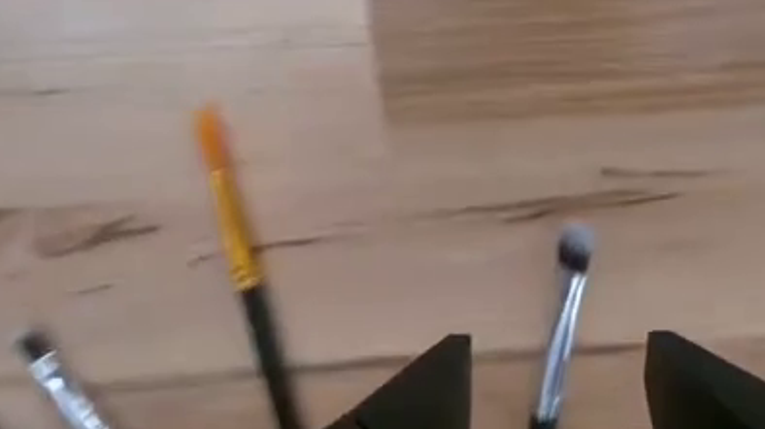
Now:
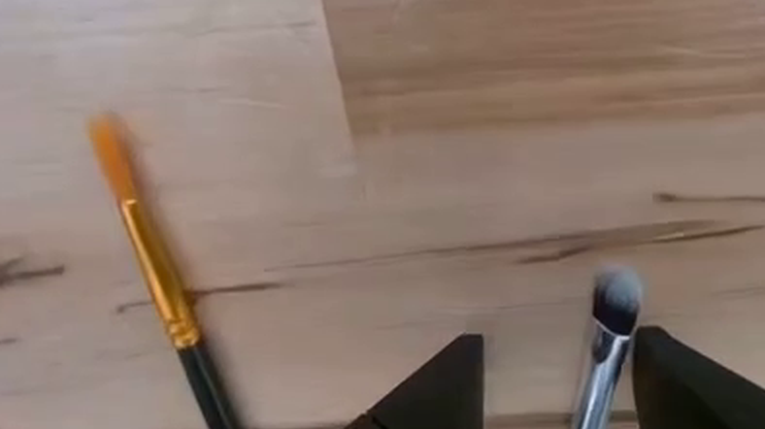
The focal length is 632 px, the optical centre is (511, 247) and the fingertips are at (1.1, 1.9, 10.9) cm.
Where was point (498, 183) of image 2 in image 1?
[489, 161]
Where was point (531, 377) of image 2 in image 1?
[512, 316]
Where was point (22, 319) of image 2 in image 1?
[118, 269]
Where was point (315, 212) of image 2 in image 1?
[355, 182]
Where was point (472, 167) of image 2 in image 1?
[472, 149]
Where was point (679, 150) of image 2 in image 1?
[618, 137]
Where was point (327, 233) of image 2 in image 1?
[363, 199]
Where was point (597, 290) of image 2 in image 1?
[560, 244]
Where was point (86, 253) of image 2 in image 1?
[178, 214]
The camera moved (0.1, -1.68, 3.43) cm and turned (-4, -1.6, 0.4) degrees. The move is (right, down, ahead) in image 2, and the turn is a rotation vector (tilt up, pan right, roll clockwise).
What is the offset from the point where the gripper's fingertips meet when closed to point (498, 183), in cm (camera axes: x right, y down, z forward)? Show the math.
Same point in image 1: (489, 161)
Lens distortion: small
Corrected for the turn = (489, 161) rotated by (4, 1.6, -0.4) degrees = (506, 116)
Parallax in y = 116 - 183 = -67 px
Pixels from centre = 116 - 247 = -131 px
Depth = (focal length * move down - pixels from centre * move ahead) / parallax = (632 * (-1.68) - (-131) * 3.43) / (-67) = (-1061.76 - (-449.33)) / (-67) = -612.43 / (-67) = 9.1 cm
Right of the camera = (x - centre x) * depth / focal length = (498 - 511) * 9.1 / 632 = -0.2 cm
Down from the camera = (y - centre y) * depth / focal length = (183 - 247) * 9.1 / 632 = -0.9 cm
From the fingertips = (right, down, depth) - fingertips = (-0.2, -0.9, 9.1) - (1.1, 1.9, 10.9) = (-1.3, -2.8, -1.8) cm
If I closed now, would that point be between the fingertips? no
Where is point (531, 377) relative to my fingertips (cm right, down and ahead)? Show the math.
Same point in image 1: (512, 316)
Lens distortion: small
Corrected for the turn = (512, 316) rotated by (4, 1.6, -0.4) degrees = (530, 272)
Parallax in y = 272 - 377 = -105 px
Pixels from centre = 272 - 247 = 25 px
Depth = (focal length * move down - pixels from centre * move ahead) / parallax = (632 * (-1.68) - 25 * 3.43) / (-105) = (-1061.76 - 85.75) / (-105) = -1147.51 / (-105) = 10.9 cm
Right of the camera = (x - centre x) * depth / focal length = (531 - 511) * 10.9 / 632 = 0.3 cm
Down from the camera = (y - centre y) * depth / focal length = (377 - 247) * 10.9 / 632 = 2.2 cm
From the fingertips = (right, down, depth) - fingertips = (0.3, 2.2, 10.9) - (1.1, 1.9, 10.9) = (-0.8, 0.3, 0.0) cm
If I closed now, would that point be between the fingertips? yes
